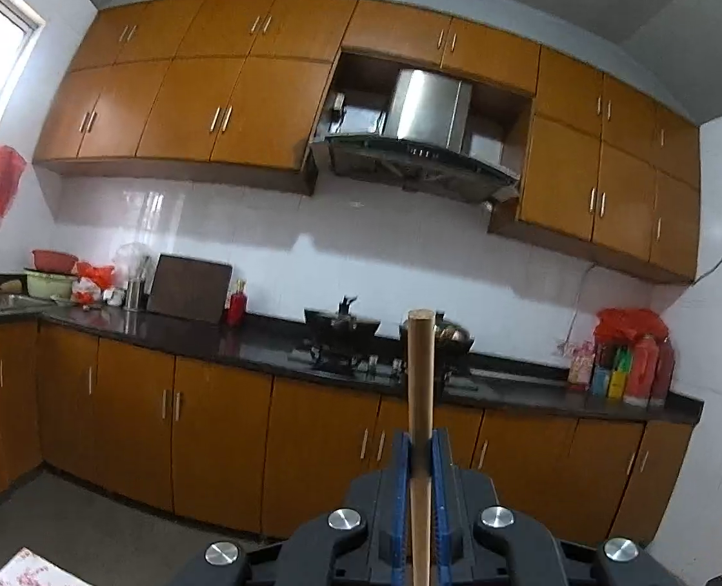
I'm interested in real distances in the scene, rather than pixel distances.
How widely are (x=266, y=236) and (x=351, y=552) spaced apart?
1947mm

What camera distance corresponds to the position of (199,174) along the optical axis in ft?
5.793

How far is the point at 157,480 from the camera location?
1326mm

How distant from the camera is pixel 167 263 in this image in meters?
1.855

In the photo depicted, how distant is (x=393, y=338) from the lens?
188.6cm

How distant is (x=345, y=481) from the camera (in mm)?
1337

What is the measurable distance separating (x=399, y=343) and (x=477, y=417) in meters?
0.575

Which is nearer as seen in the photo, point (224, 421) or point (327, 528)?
point (327, 528)

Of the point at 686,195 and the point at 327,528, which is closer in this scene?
the point at 327,528

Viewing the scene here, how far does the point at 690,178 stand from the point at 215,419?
2594 millimetres

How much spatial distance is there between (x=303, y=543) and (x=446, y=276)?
1.917 meters

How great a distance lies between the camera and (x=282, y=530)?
1335 mm

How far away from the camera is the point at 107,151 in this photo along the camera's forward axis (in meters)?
1.551

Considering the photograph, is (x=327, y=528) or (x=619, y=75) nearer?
(x=327, y=528)

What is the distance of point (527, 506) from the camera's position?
1343 mm

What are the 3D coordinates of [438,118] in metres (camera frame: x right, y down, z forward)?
(0.316, -0.784, 1.628)

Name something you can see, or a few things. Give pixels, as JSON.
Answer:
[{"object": "wooden chopstick", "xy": [420, 387]}]

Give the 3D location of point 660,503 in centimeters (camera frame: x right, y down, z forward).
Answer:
(146.3, 101.9, 134.8)
